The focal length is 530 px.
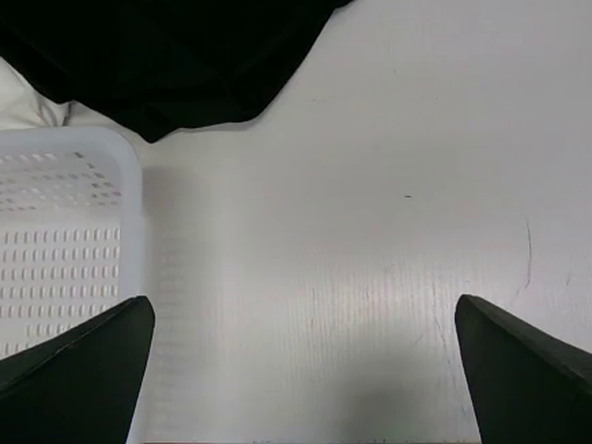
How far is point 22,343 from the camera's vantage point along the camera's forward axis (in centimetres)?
43.5

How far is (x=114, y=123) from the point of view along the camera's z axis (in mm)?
467

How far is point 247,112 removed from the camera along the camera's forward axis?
0.432 meters

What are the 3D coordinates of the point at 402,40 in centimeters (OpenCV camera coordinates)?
(8.6, -14.6, 43.4)

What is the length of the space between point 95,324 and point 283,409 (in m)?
0.296

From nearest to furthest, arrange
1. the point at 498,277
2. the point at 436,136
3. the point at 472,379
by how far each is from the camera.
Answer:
the point at 472,379 → the point at 498,277 → the point at 436,136

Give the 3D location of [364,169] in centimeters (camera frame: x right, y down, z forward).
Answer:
(5.3, -4.0, 41.6)

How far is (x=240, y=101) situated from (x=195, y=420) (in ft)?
0.828

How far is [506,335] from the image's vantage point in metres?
0.112

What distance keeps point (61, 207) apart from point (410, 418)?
321 millimetres

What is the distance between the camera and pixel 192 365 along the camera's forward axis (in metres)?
0.409

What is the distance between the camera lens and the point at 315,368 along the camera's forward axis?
391 mm

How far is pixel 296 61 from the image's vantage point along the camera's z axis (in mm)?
440

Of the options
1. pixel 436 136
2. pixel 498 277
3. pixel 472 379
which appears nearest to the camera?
pixel 472 379

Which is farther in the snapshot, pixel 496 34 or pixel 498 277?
pixel 496 34

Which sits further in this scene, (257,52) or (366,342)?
(257,52)

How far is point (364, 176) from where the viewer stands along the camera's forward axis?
415mm

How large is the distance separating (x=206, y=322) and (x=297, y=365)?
8.0cm

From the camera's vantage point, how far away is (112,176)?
381mm

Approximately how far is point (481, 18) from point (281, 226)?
0.229 meters

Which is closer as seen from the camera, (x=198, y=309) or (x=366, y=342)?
(x=366, y=342)

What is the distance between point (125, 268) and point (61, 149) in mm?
98

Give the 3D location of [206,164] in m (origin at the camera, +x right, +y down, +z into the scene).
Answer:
(-0.074, -0.047, 0.443)
